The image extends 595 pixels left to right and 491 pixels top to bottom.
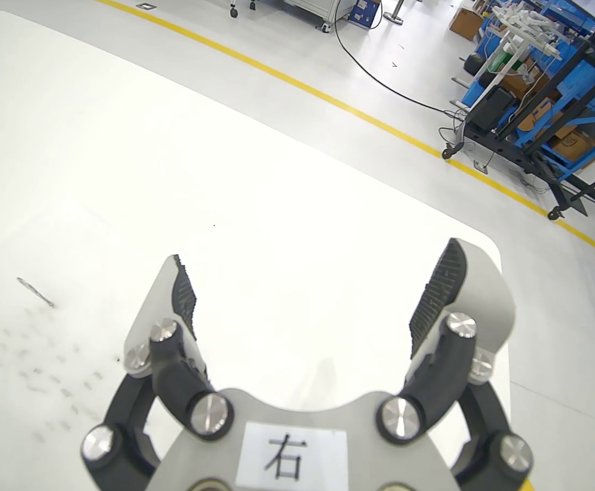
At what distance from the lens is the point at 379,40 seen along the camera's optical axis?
290.3 centimetres

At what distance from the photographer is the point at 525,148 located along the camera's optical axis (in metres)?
1.922

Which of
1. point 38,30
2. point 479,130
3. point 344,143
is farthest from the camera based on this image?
point 479,130

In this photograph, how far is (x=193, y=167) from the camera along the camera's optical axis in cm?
32.5

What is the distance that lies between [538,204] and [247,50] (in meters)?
2.581

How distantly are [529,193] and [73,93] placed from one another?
9.024 ft

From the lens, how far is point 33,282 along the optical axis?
0.218m

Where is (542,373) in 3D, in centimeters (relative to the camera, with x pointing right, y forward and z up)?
(117.7, 116.2, -61.8)

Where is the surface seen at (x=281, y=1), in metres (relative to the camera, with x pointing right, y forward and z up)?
(-0.169, 2.641, 2.712)

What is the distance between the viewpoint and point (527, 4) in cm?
348.5

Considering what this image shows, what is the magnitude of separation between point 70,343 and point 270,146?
32.9 centimetres

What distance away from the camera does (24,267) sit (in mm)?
221

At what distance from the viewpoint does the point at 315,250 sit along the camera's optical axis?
31.5cm

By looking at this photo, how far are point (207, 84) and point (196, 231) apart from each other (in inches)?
66.63

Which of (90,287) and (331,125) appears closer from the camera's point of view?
(90,287)

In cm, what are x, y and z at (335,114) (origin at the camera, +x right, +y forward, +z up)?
(28.2, 179.1, 93.5)

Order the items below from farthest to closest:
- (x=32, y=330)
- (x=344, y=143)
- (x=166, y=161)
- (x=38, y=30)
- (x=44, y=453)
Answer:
(x=344, y=143)
(x=38, y=30)
(x=166, y=161)
(x=32, y=330)
(x=44, y=453)

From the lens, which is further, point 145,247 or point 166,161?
point 166,161

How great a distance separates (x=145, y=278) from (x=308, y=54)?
259.5 centimetres

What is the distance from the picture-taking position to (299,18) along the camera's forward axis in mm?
2552

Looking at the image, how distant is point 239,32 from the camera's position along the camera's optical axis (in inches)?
79.47

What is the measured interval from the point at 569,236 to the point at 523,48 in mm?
1631

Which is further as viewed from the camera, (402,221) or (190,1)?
(190,1)
